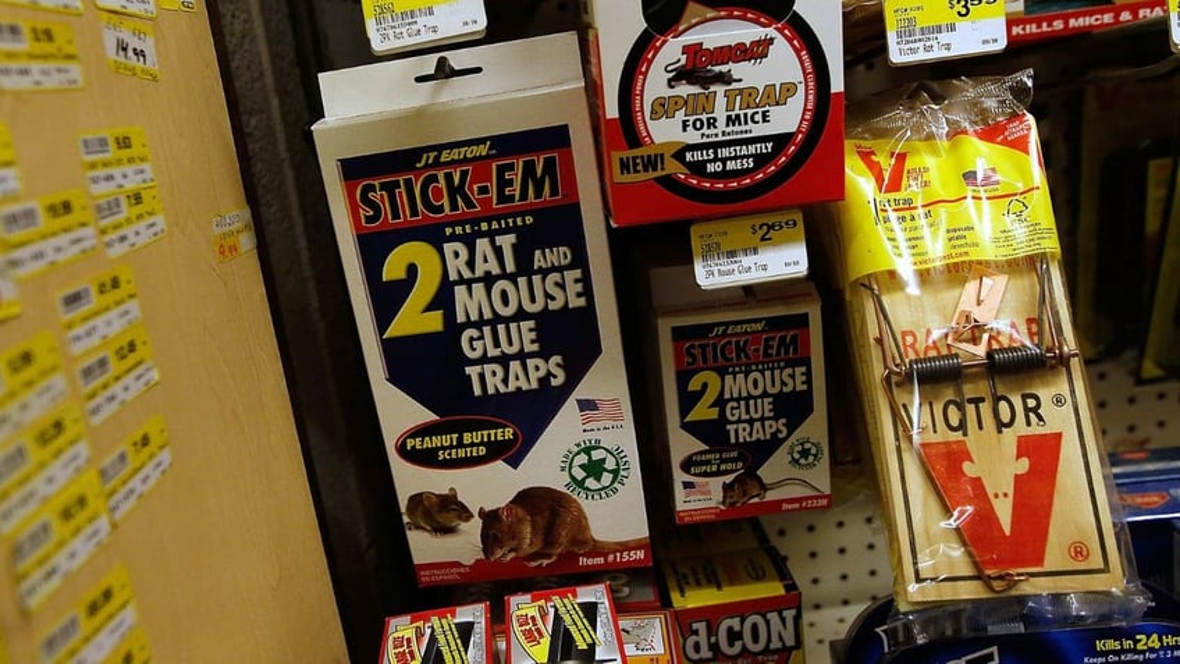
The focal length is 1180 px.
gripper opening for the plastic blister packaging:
8 cm
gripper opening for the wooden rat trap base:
8 cm
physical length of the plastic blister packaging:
21 cm
